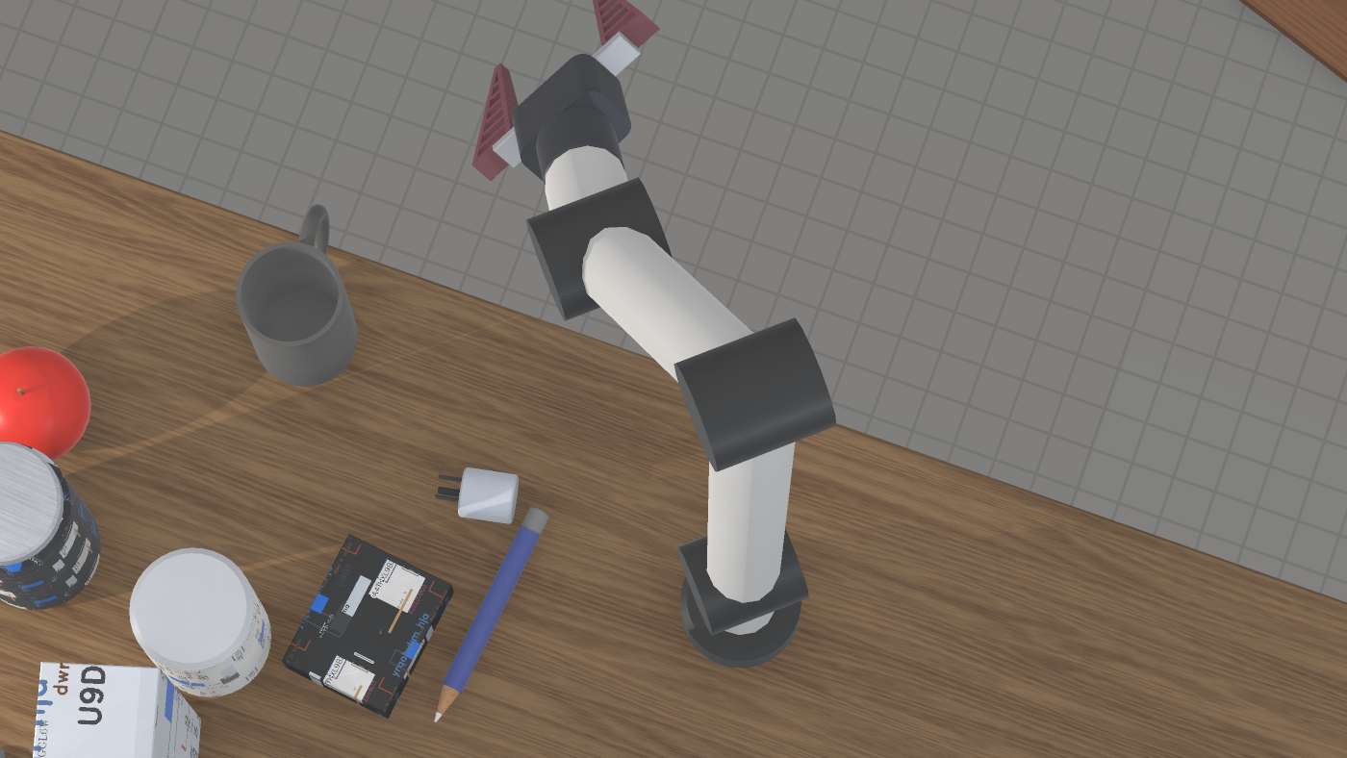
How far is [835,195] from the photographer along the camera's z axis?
3.42m

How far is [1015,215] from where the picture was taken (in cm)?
342.0

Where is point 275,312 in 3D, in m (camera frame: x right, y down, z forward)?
(-0.250, -0.042, 2.564)

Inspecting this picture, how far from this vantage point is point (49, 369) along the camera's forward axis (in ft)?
8.19

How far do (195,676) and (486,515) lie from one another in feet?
0.69

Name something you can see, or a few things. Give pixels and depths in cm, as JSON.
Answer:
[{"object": "can", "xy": [200, 621], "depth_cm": 241.2}, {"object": "charger", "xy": [483, 494], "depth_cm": 250.9}]

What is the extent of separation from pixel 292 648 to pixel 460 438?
172mm

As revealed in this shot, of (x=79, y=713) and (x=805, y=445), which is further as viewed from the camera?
(x=805, y=445)

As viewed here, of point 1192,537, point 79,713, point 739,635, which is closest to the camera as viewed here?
point 79,713

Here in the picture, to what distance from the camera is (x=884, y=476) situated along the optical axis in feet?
8.34

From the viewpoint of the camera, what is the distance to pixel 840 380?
3388 mm

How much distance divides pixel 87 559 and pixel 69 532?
3.00 inches

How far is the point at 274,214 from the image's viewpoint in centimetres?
342.3

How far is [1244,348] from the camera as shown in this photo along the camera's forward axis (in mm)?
3393

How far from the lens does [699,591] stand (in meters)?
2.37

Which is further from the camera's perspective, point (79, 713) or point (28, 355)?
point (28, 355)

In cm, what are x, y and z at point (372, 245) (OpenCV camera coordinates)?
(-25.2, -11.2, 341.6)

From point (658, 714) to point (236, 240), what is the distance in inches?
15.88
